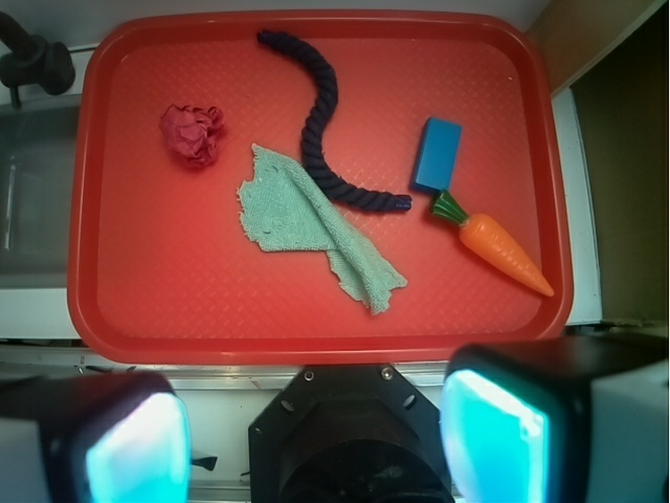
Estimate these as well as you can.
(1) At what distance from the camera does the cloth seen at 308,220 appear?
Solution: 11.3 in
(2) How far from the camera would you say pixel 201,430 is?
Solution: 11.1 in
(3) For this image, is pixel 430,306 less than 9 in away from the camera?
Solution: no
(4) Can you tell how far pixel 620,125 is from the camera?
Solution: 10.5 in
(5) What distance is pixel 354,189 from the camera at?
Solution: 11.3 in
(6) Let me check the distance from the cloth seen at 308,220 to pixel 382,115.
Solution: 4.5 in
